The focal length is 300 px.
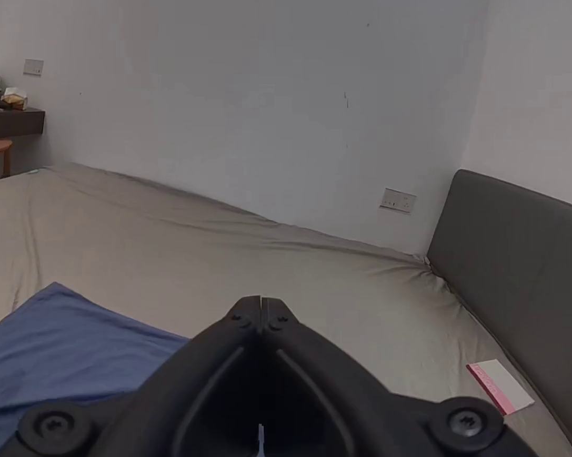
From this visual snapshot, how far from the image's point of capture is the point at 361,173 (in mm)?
1385

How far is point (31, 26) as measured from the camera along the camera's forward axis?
1052mm

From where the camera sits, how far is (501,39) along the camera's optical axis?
102.1 cm

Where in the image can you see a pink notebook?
(500,385)

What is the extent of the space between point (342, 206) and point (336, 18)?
899mm

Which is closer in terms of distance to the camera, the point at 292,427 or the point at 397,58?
the point at 292,427

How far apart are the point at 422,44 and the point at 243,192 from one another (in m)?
1.148

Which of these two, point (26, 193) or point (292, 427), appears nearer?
point (292, 427)

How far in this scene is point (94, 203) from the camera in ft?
3.292

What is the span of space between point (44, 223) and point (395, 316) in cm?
114.9

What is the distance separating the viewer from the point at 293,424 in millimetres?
80

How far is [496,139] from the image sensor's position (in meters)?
1.103

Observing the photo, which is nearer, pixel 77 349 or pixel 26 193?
pixel 77 349

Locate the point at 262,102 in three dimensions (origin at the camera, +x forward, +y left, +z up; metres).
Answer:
(1.272, 0.100, 0.568)

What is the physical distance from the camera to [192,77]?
4.018 feet

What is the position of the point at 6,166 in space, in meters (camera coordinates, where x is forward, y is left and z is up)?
(1.029, 1.387, 0.242)

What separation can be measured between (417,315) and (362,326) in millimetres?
256

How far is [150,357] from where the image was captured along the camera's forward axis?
0.509 metres
